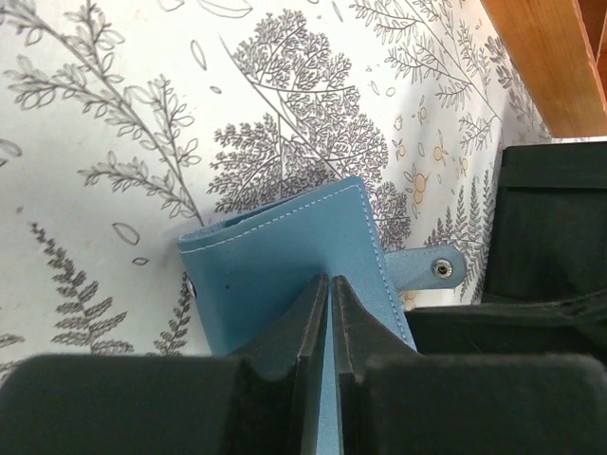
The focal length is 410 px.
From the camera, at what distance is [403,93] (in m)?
0.202

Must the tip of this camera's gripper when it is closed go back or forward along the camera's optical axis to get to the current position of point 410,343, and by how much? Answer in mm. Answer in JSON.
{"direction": "forward", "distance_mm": 21}

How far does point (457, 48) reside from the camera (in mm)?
234

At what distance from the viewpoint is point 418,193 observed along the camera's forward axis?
219 millimetres

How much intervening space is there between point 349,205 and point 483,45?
177mm

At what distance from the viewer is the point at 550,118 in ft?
1.097

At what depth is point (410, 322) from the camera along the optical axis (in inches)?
7.36

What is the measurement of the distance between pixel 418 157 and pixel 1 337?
18.7cm

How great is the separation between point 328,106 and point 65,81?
95 mm

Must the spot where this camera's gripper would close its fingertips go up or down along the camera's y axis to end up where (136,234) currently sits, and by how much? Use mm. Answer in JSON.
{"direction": "up", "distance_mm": 18}

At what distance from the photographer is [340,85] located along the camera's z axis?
0.172 metres

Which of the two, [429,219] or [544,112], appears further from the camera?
[544,112]

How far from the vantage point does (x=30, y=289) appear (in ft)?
0.352

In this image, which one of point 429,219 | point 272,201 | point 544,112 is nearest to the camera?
point 272,201

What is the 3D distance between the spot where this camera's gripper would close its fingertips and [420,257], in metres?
0.043

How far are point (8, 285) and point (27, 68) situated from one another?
0.173 ft

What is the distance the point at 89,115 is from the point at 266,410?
10.1 cm

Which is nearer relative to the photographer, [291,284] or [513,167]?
[291,284]

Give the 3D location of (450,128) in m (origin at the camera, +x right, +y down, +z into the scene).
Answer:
(0.087, -0.059, 0.236)

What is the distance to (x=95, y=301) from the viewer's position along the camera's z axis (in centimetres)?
11.7

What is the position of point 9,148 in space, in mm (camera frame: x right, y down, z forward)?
(-70, -19, 102)

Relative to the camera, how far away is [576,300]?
15.8 cm

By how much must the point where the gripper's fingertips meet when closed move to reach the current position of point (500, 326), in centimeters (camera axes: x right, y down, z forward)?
(7.1, 2.0, 1.1)

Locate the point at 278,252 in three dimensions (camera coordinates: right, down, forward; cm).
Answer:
(-0.8, 0.8, 13.9)

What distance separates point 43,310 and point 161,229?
3.7 centimetres

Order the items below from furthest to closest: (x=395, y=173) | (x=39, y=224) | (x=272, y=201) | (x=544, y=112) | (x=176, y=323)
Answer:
(x=544, y=112) → (x=395, y=173) → (x=272, y=201) → (x=176, y=323) → (x=39, y=224)

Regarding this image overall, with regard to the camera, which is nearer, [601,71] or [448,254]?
[448,254]
